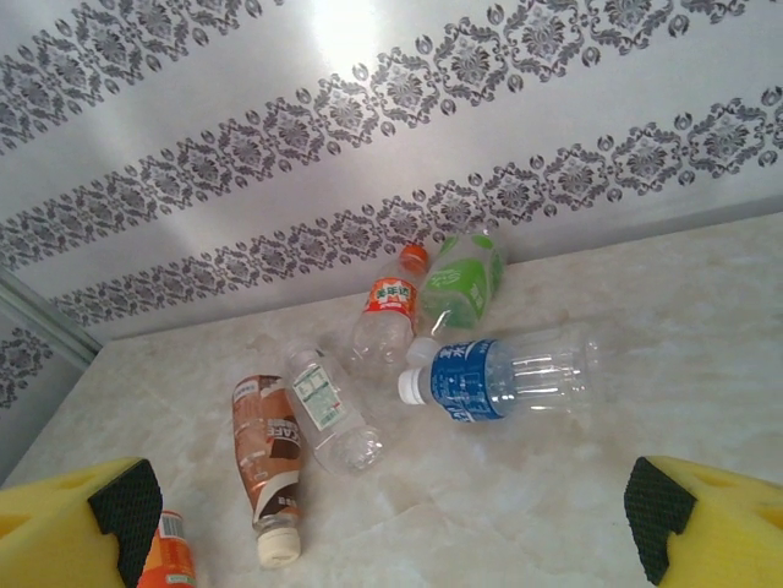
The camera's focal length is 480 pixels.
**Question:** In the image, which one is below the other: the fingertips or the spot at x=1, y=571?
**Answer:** the spot at x=1, y=571

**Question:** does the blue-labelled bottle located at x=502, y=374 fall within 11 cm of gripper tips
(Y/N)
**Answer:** N

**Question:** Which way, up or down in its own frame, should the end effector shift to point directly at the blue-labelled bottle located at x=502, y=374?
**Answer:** down

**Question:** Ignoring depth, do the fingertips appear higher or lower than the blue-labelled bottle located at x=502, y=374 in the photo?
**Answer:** lower

